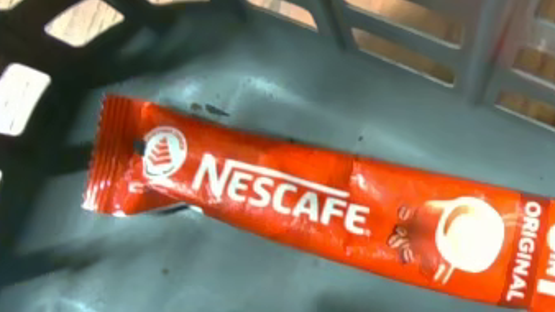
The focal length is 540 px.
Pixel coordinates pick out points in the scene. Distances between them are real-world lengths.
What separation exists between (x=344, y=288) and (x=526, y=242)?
0.050 m

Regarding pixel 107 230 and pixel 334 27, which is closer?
pixel 334 27

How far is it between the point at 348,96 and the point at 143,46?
0.059 m

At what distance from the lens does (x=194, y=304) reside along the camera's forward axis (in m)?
0.158

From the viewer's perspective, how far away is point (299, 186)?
0.145 metres

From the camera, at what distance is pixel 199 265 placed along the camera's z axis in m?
0.159

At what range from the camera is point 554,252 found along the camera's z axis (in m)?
0.126

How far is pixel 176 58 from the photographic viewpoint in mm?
161

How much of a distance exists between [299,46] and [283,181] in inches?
1.45

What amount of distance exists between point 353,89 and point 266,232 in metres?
0.046

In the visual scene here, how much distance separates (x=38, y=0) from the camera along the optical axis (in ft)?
0.435

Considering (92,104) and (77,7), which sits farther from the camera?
(92,104)

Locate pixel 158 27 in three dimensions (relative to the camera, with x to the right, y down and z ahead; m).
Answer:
(-0.032, -0.035, 0.154)

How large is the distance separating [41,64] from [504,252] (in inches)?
5.04

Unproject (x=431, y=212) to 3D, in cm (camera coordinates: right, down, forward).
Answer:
(4.0, 1.5, 13.6)

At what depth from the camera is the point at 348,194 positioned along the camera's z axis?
0.142m

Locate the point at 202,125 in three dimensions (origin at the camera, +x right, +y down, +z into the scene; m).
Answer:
(-0.020, -0.008, 0.156)

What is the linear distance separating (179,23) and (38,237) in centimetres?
7.6

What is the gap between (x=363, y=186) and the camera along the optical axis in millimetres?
141

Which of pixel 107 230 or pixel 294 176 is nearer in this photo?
pixel 294 176

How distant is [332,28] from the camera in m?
0.130
